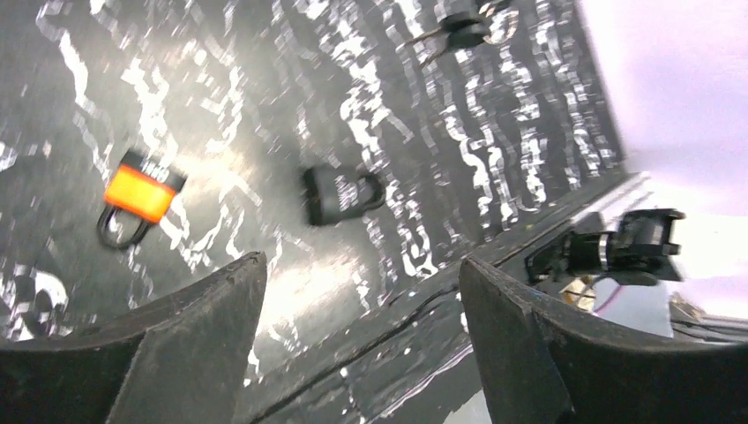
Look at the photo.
How far ahead along the tool axis is the black padlock at (x=340, y=193) from the TCP? Reply in plain English.
=> Around 165 mm forward.
Is the orange padlock at (x=140, y=190) to the gripper's left or to its right? Reply in plain English.
=> Left for the orange padlock at (x=140, y=190).
Does the black padlock at (x=340, y=193) lie on the left-hand or right-hand side of the gripper? Reply in plain English.
=> Easy: left.
For this image, determine the depth of the orange padlock at (x=140, y=190). Reply in plain English.
=> I'd say 283 mm.
